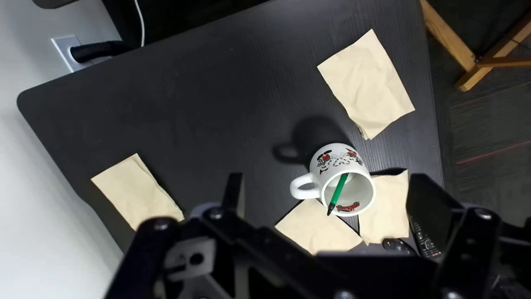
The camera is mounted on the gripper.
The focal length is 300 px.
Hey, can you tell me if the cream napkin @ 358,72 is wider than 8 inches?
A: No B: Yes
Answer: A: No
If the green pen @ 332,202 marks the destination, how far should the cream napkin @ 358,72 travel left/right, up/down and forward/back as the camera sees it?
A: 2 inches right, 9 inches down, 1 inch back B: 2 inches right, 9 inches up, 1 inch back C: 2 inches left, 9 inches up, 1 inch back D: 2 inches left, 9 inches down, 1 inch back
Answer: D: 2 inches left, 9 inches down, 1 inch back
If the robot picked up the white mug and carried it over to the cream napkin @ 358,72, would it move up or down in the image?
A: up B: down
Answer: A: up
